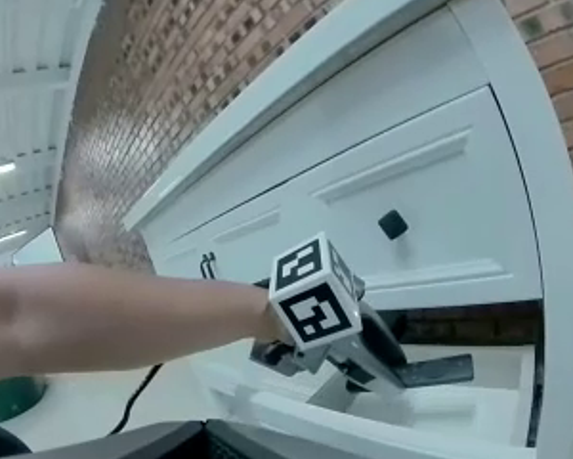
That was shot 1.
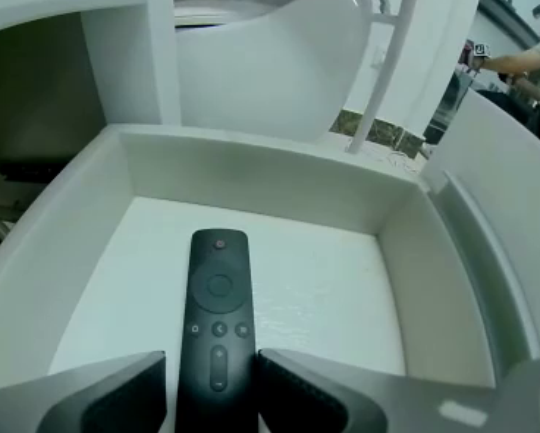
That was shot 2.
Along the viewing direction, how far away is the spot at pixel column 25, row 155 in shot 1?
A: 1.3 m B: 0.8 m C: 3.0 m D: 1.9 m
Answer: C: 3.0 m
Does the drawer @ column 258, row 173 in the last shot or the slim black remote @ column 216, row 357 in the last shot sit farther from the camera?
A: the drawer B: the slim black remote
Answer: A: the drawer
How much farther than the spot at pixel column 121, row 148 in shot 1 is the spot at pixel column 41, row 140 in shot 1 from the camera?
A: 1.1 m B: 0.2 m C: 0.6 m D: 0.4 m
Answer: A: 1.1 m
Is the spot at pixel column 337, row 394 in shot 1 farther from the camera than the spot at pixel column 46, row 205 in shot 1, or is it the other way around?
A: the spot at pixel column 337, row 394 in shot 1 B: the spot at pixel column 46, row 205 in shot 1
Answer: B: the spot at pixel column 46, row 205 in shot 1
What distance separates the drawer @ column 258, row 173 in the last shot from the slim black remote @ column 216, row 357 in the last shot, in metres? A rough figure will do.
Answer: 0.1 m
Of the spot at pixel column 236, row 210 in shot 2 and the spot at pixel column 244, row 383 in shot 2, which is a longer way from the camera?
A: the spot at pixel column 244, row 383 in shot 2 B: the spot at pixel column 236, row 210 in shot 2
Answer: B: the spot at pixel column 236, row 210 in shot 2
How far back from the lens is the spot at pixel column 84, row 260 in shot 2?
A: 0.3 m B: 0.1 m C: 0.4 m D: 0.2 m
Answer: B: 0.1 m
